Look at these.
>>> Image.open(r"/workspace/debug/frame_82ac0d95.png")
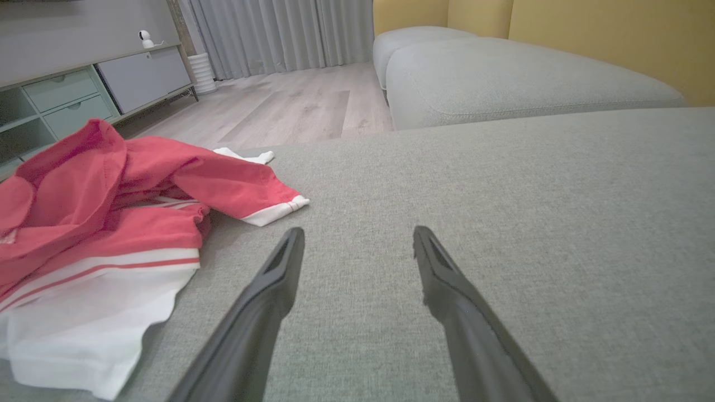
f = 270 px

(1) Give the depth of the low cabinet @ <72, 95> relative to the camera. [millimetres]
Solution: The low cabinet @ <72, 95> appears at a camera distance of 1420mm.
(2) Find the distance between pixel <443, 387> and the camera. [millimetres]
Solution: The distance from the camera to pixel <443, 387> comes out to 126mm.
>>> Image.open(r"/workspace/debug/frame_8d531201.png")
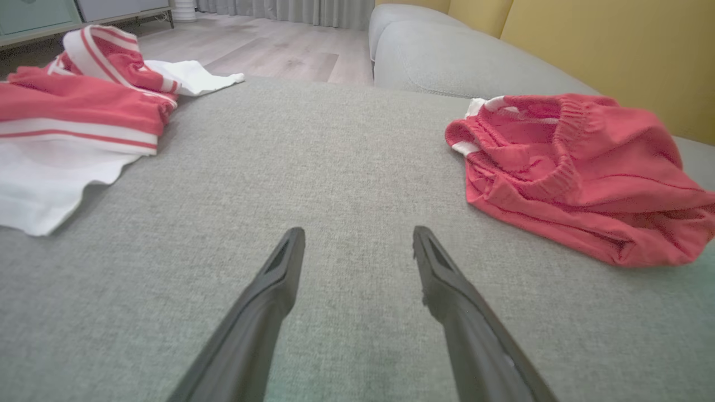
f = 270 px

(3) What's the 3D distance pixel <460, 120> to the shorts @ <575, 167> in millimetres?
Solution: The Euclidean distance from pixel <460, 120> to the shorts @ <575, 167> measures 88mm.
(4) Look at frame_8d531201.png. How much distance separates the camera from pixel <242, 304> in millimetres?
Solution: Pixel <242, 304> has a depth from the camera of 71mm.
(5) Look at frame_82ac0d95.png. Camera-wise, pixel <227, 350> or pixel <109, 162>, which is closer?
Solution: Of pixel <227, 350> and pixel <109, 162>, the lower depth value goes to pixel <227, 350>.
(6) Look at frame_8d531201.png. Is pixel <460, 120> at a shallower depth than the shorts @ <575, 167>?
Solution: no
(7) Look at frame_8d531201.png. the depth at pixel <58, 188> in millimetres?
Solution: Along the camera's viewing axis, pixel <58, 188> is 152mm out.
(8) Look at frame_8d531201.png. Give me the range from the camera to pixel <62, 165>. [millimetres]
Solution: The z-distance from the camera to pixel <62, 165> is 178mm.
